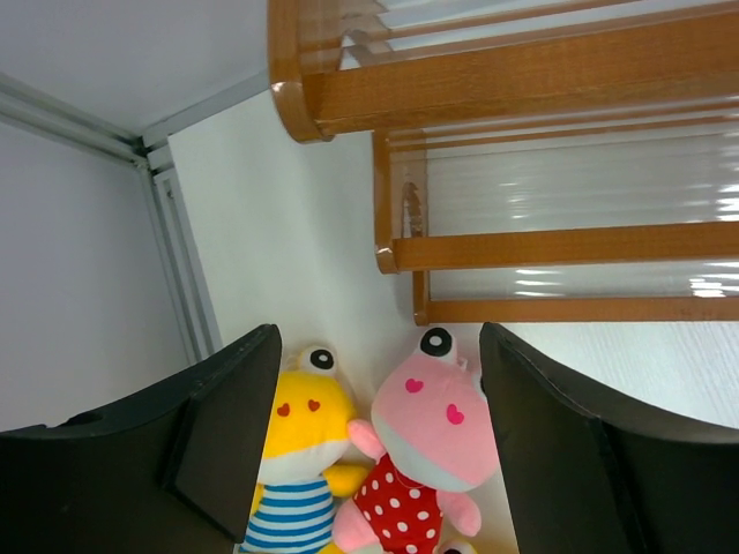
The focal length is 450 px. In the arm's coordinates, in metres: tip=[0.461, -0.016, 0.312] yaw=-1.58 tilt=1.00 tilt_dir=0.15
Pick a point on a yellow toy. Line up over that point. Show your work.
Yellow toy: pixel (301, 478)
Going straight down, the gripper lands at: (456, 330)
Error right in the picture: about -0.130 m
Error up in the picture: about -0.127 m
Picture right, in the arm's axes = (cos(yaw), sin(yaw)) = (cos(-1.58), sin(-1.58)) = (-0.009, -1.000)
Picture up, in the arm's axes = (-sin(yaw), cos(yaw)) = (1.000, -0.009)
Move = error right * picture right + error up * picture up = -0.130 * (-0.009, -1.000) + (-0.127) * (1.000, -0.009) = (-0.126, 0.131) m
Target = tip + move = (0.461, -0.016) + (-0.126, 0.131) = (0.335, 0.115) m
Length of the move = sqrt((-0.126)^2 + 0.131^2) = 0.182 m
Lined up to begin with (within 0.02 m)? 0.182 >= 0.02, so no
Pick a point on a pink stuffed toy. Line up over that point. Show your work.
Pink stuffed toy: pixel (430, 439)
Going straight down, the gripper lands at: (456, 330)
Error right in the picture: about -0.014 m
Error up in the picture: about -0.081 m
Picture right, in the arm's axes = (cos(yaw), sin(yaw)) = (cos(-1.58), sin(-1.58)) = (-0.009, -1.000)
Picture up, in the arm's axes = (-sin(yaw), cos(yaw)) = (1.000, -0.009)
Move = error right * picture right + error up * picture up = -0.014 * (-0.009, -1.000) + (-0.081) * (1.000, -0.009) = (-0.081, 0.015) m
Target = tip + move = (0.461, -0.016) + (-0.081, 0.015) = (0.380, -0.001) m
Length of the move = sqrt((-0.081)^2 + 0.015^2) = 0.082 m
Lined up to begin with (within 0.02 m)? 0.082 >= 0.02, so no
